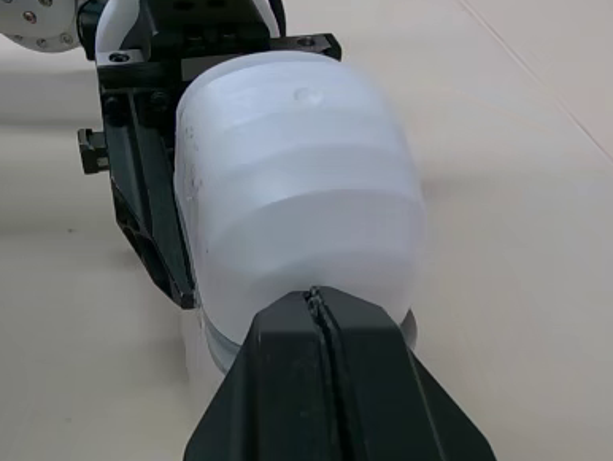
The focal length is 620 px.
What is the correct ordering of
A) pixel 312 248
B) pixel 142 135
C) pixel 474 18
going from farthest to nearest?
pixel 474 18 → pixel 142 135 → pixel 312 248

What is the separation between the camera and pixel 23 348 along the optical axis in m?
0.20

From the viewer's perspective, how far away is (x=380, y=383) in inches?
2.69

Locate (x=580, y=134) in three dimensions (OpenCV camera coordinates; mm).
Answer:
(133, -46, 317)

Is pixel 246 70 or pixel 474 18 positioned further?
pixel 474 18

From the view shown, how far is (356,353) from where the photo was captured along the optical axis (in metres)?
0.07

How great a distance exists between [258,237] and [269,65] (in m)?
0.04

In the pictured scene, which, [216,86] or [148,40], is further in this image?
[148,40]

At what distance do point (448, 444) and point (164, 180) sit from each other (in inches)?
4.22

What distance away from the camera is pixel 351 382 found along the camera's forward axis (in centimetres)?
6.8

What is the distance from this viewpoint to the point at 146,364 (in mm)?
199

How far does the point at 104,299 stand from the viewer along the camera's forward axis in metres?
0.22

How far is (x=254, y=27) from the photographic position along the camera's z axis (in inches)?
7.36

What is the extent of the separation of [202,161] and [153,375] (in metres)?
0.11

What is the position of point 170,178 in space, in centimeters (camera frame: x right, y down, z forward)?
(-3.4, -1.3, 15.4)

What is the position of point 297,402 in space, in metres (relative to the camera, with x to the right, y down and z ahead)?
(-0.001, 0.018, 0.066)

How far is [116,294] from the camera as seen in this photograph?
0.726 feet

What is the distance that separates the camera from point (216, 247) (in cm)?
10.4

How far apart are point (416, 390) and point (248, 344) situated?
2.1 centimetres

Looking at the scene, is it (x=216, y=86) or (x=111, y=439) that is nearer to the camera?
(x=216, y=86)

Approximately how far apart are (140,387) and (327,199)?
4.76 inches

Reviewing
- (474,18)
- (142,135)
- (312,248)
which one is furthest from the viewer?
(474,18)
